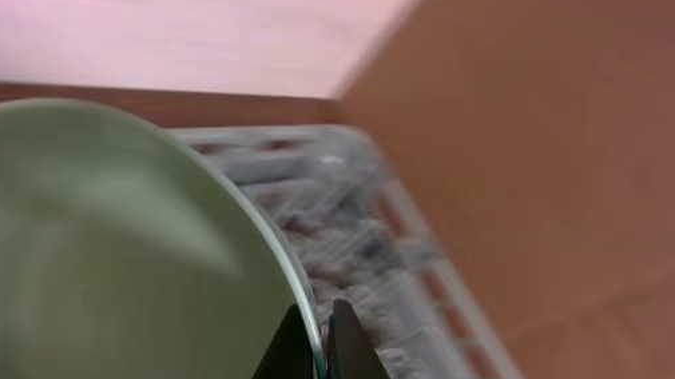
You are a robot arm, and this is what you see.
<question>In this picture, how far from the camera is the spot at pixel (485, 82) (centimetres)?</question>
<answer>48.5 cm.</answer>
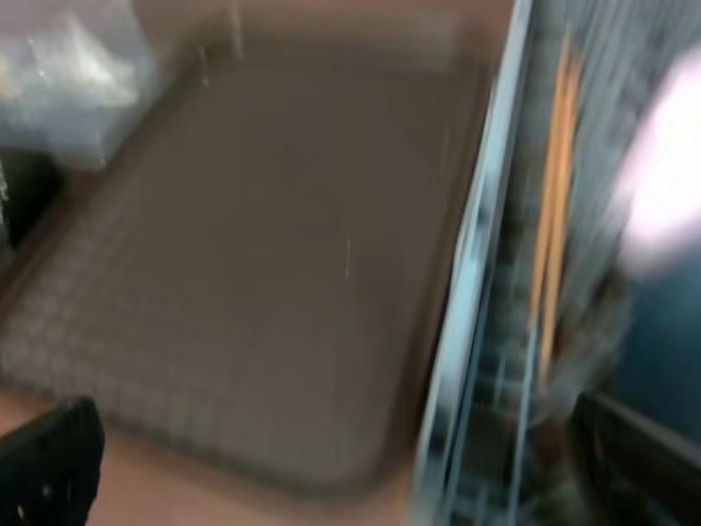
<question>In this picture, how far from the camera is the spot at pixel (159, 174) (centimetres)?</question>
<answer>38.4 cm.</answer>
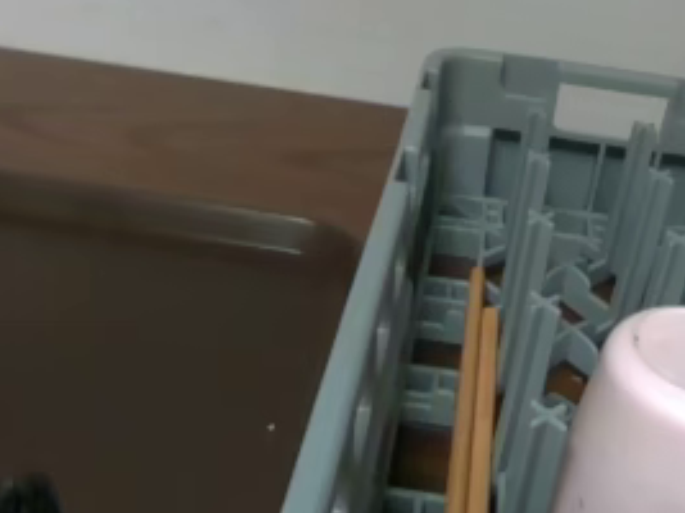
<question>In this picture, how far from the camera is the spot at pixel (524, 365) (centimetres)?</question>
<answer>27.7 cm.</answer>
